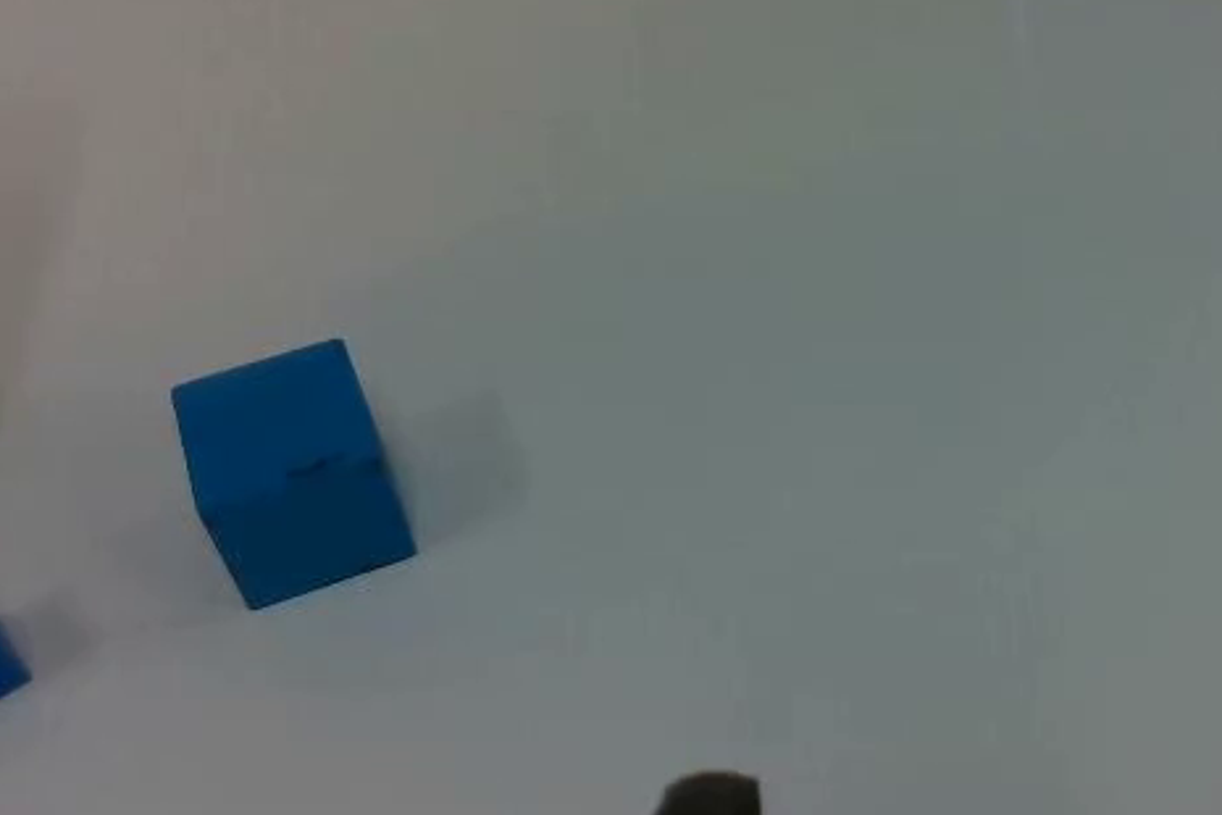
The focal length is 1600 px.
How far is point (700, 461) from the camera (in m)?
0.501
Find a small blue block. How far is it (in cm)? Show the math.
Position in the image: (293, 485)
Endpoints: (251, 363), (325, 585)
Size in pixels = √((325 - 251)² + (585 - 363)²) = 234 px
Actual size ≈ 6.7 cm
Distance = focal length × actual size / size in pixels = 1600 × 6.7 / 234 = 45.8 cm
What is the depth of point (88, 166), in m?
0.598
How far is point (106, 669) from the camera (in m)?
0.455
